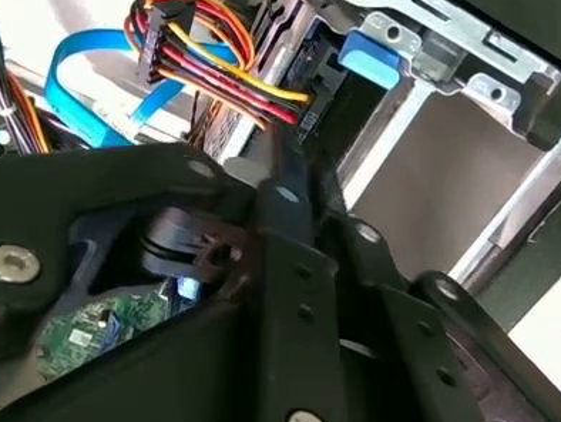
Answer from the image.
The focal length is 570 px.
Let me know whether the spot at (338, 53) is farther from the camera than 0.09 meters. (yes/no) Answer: yes
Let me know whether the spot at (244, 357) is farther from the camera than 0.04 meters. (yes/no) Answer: yes
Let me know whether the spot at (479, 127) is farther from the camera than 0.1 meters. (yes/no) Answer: yes
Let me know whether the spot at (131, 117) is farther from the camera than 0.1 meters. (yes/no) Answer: yes
